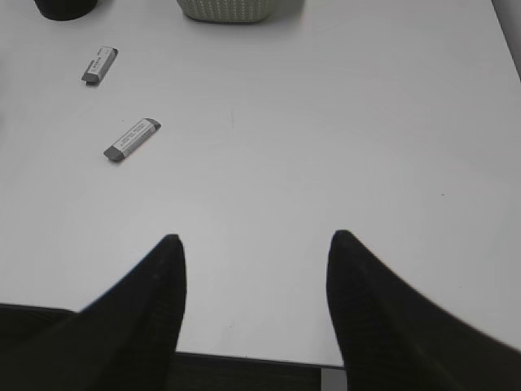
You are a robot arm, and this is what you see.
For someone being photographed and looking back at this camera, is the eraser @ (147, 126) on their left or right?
right
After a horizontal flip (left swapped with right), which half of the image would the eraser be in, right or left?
right
